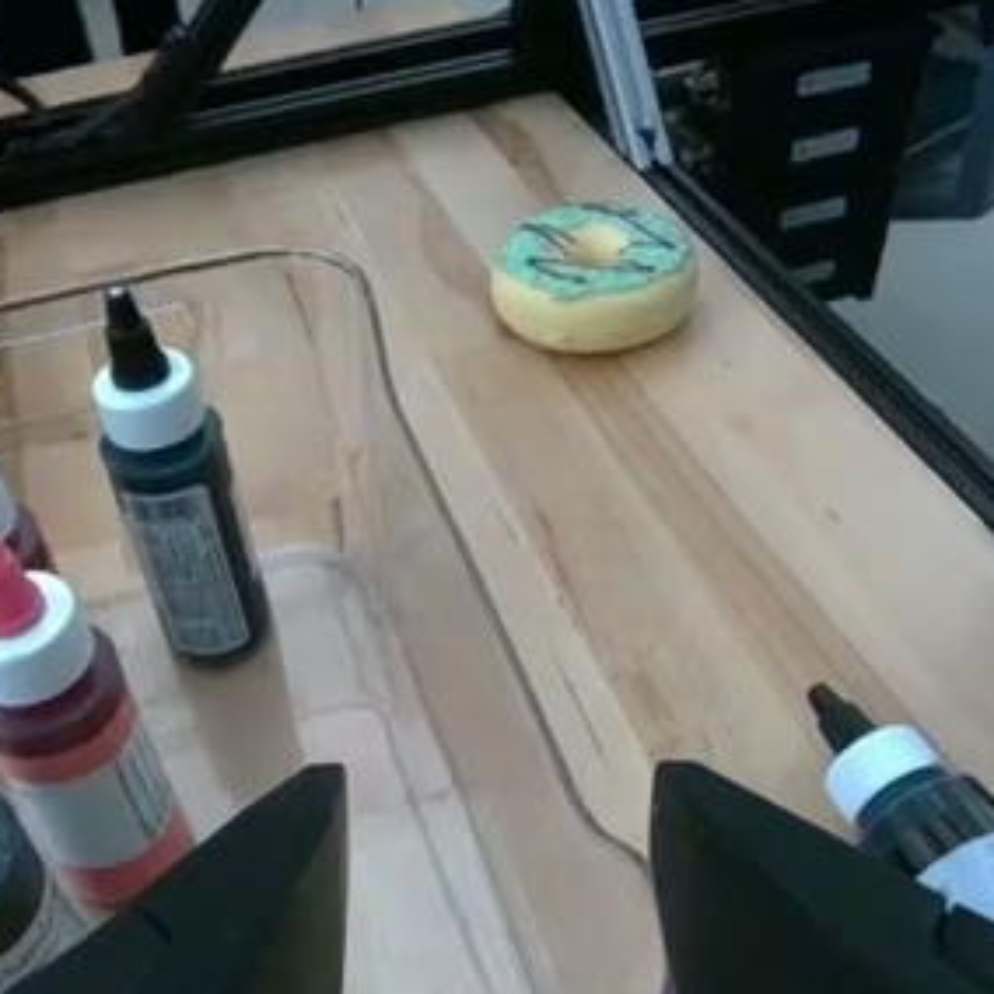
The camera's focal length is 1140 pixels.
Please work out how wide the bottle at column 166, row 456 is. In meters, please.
0.031 m.
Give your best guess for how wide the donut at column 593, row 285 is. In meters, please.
0.079 m.
